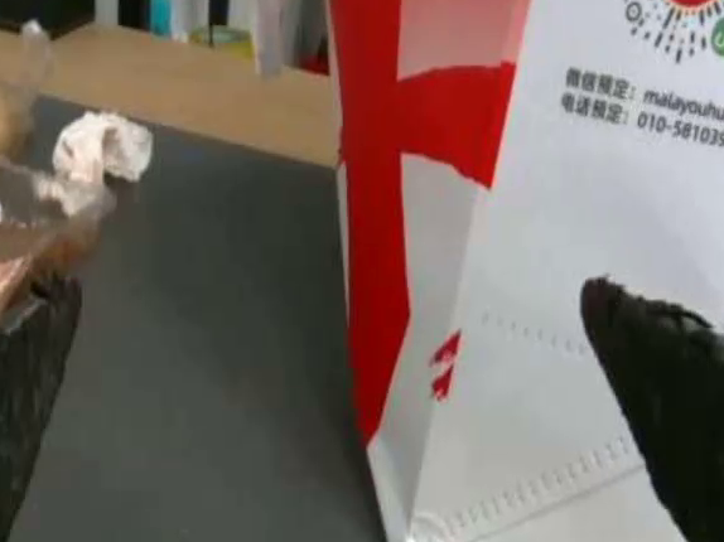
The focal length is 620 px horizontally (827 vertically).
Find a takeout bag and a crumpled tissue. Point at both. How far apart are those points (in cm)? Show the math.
Takeout bag: pixel (609, 222), depth ≈ 20.9 cm
Crumpled tissue: pixel (102, 146), depth ≈ 48.3 cm
Offset across the image ≈ 26.3 cm
Depth offset = 48.3 − 20.9 = 27.4 cm
Straight-line distance = √(offset across the image² + depth offset²) = √(26.3² + 27.4²) = 38.0 cm
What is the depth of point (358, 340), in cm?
28.8
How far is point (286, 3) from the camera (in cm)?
28.5
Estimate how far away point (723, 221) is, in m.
0.202
